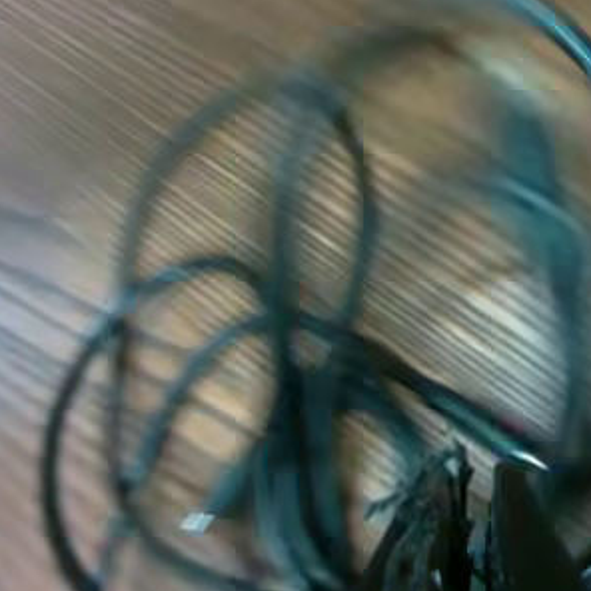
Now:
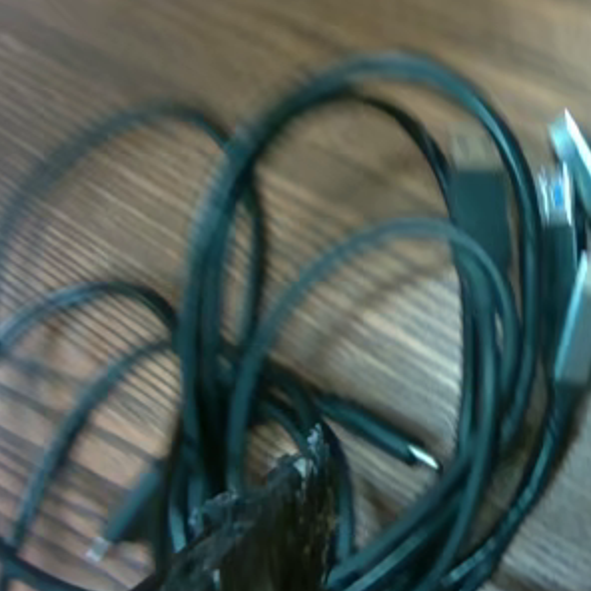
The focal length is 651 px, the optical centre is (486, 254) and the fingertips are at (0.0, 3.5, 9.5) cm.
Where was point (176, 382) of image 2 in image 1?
[264, 358]
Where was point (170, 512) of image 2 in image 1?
[257, 493]
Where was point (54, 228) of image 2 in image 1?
[169, 201]
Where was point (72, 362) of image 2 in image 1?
[177, 332]
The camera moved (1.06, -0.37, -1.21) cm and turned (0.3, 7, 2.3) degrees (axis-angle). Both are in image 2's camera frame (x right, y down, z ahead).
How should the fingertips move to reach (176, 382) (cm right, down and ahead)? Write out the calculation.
Match in image 1: (264, 358)
Lens distortion: too large to triangulate
Depth by eye ≈ 19.0 cm
Right of the camera = (x − centre x) × depth / focal length = (176 − 486) × 19.0 / 651 = -9.0 cm
Down from the camera = (y − centre y) × depth / focal length = (382 − 254) × 19.0 / 651 = 3.7 cm
From the fingertips = (right, down, depth) − fingertips = (-9.0, 3.7, 19.0) − (0.0, 3.5, 9.5) = (-9.0, 0.2, 9.5) cm
Between the fingers? no
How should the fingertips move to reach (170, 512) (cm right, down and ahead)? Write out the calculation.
Match in image 1: (257, 493)
Lens distortion: too large to triangulate
Depth by eye ≈ 17.0 cm
Right of the camera = (x − centre x) × depth / focal length = (170 − 486) × 17.0 / 651 = -8.3 cm
Down from the camera = (y − centre y) × depth / focal length = (512 − 254) × 17.0 / 651 = 6.7 cm
From the fingertips = (right, down, depth) − fingertips = (-8.3, 6.7, 17.0) − (0.0, 3.5, 9.5) = (-8.3, 3.2, 7.5) cm
Between the fingers? no
